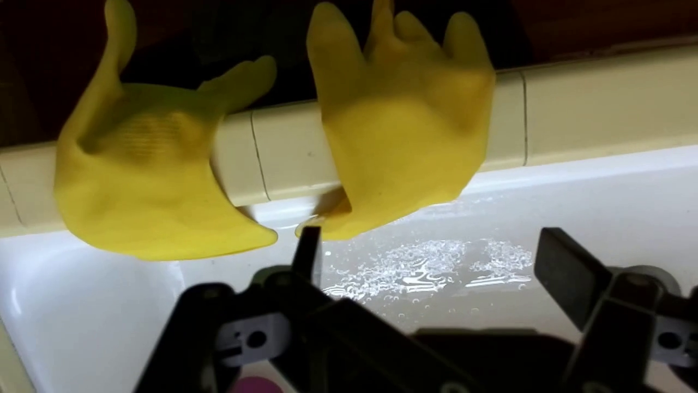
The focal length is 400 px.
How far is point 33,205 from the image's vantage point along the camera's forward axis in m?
0.245

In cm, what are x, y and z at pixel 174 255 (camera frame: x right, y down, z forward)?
(-14.3, 4.7, 32.2)

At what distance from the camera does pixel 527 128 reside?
0.225 m

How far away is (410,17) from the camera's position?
233 mm

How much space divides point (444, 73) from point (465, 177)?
58 mm

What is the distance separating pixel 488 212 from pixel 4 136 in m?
0.502

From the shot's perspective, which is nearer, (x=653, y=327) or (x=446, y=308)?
(x=653, y=327)

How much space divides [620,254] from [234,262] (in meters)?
0.437

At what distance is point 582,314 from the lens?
0.425 feet

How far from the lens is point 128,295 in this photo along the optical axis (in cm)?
41.7

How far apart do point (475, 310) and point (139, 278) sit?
382mm

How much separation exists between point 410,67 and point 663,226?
15.52 inches

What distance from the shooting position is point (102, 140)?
0.753ft

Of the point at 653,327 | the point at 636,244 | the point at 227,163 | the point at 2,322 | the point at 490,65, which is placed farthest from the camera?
the point at 636,244

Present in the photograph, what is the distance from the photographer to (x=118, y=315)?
1.314ft

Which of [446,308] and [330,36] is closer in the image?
[330,36]

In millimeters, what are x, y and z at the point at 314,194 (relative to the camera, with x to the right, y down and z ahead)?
(-23, -2, 247)

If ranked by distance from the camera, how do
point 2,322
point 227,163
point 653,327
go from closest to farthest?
1. point 653,327
2. point 227,163
3. point 2,322

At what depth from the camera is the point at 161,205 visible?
24.2 centimetres

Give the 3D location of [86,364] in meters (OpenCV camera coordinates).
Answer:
(-0.240, 0.151, 0.363)

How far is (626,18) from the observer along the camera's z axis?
3.233 ft

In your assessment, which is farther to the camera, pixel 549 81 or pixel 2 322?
pixel 2 322

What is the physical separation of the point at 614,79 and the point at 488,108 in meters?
0.072
